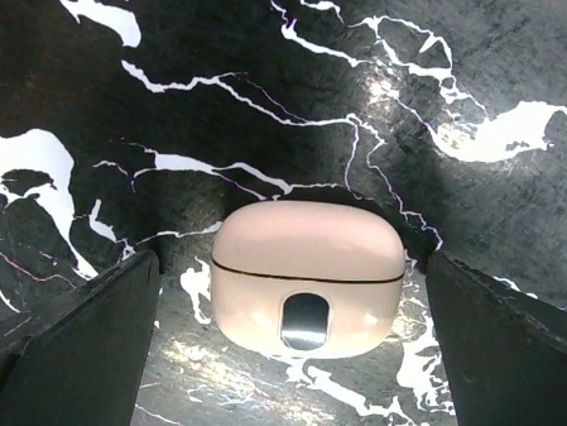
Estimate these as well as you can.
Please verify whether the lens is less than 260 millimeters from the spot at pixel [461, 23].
Yep.

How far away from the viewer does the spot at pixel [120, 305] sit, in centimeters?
About 12.0 centimeters.

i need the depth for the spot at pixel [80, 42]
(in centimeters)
About 13.1 centimeters.

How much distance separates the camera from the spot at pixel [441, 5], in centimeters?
About 12.4 centimeters.

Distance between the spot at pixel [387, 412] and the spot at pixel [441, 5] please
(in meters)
About 0.133 meters.

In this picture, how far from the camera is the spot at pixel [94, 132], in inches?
About 5.5 inches.

